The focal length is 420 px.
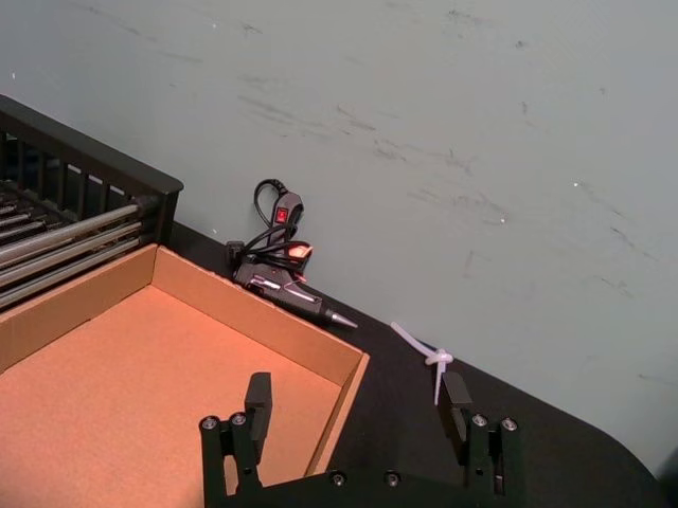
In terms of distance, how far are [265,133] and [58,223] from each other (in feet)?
0.667

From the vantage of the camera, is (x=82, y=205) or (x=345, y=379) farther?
(x=82, y=205)

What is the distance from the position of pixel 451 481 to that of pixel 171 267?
0.276m

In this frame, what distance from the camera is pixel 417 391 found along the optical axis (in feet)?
1.209

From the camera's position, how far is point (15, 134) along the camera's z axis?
1.170ft

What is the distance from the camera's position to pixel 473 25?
0.320 meters

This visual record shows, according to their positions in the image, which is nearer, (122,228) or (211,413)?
(211,413)

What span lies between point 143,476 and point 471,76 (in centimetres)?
35.8

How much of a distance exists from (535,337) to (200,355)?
304 mm

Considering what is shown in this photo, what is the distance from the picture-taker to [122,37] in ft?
1.372

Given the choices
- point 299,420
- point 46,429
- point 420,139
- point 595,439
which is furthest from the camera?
point 595,439

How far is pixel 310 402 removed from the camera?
31.5 cm

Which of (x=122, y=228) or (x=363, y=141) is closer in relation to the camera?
(x=122, y=228)

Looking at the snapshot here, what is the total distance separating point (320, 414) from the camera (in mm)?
308

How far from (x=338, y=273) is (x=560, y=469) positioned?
263mm

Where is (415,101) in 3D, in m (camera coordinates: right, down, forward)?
(0.063, -0.135, 0.352)

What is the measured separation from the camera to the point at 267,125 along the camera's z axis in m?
0.401

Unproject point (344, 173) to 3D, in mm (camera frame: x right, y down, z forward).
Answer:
(3, -82, 394)

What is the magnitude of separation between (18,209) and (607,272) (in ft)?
1.710

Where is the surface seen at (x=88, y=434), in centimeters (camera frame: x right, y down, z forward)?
(-14.4, 9.9, 23.5)

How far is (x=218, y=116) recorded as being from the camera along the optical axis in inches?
16.28

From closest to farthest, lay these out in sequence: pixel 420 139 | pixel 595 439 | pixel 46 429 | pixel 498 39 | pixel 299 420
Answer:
pixel 46 429 < pixel 299 420 < pixel 498 39 < pixel 420 139 < pixel 595 439

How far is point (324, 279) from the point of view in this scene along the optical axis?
0.443 meters
